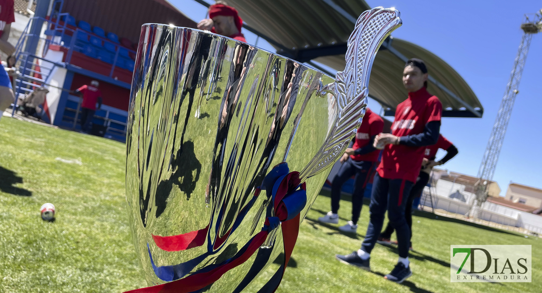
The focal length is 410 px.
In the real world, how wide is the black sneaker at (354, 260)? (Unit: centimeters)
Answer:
12 cm
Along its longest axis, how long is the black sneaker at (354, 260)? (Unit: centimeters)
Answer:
31 cm, roughly.
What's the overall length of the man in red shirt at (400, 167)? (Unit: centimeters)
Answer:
I'd put the man in red shirt at (400, 167) at 170 cm.
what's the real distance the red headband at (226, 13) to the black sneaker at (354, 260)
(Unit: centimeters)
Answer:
Best guess: 227 cm.
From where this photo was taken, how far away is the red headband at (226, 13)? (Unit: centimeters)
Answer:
The red headband at (226, 13) sits about 214 cm away.
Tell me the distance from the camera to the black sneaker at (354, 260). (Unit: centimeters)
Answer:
Around 339 cm.
